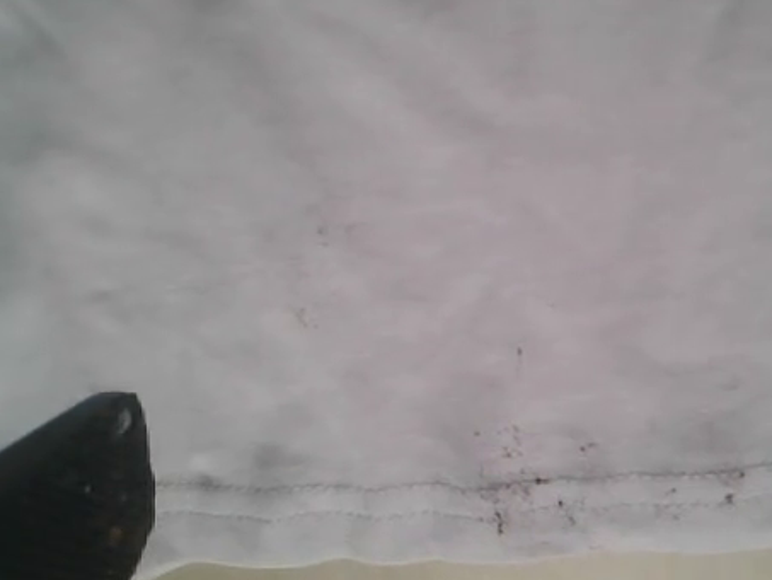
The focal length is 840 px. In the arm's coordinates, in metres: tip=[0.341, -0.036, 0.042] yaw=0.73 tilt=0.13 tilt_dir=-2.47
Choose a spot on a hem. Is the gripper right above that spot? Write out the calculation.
Hem: pixel (484, 502)
Where the gripper would land: (509, 287)
Gap right in the picture ≈ -0.004 m
Gap up in the picture ≈ -0.050 m
Picture right, in the arm's axes = (cos(yaw), sin(yaw)) = (cos(0.73), sin(0.73)) = (0.745, 0.667)
Picture up, in the arm's axes = (-sin(yaw), cos(yaw)) = (-0.667, 0.745)
Move = gap right × picture right + gap up × picture up = -0.004 × (0.745, 0.667) + (-0.050) × (-0.667, 0.745) = (0.030, -0.040) m
Target = tip + move = (0.341, -0.036) + (0.030, -0.040) = (0.371, -0.076) m
Length of the move = √(0.030² + (-0.040)²) = 0.050 m
Lined up (within 0.02 m)? 0.050 ≥ 0.02, so no
